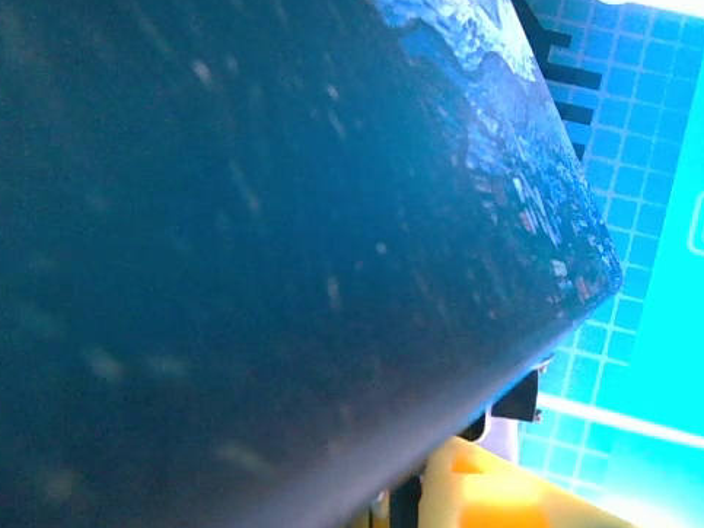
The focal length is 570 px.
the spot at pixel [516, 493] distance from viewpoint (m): 0.07
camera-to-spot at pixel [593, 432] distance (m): 0.64
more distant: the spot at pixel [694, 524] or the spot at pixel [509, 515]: spot at pixel [694, 524]
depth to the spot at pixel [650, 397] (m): 0.64
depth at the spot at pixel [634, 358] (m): 0.64
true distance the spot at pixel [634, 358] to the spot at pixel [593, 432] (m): 0.10
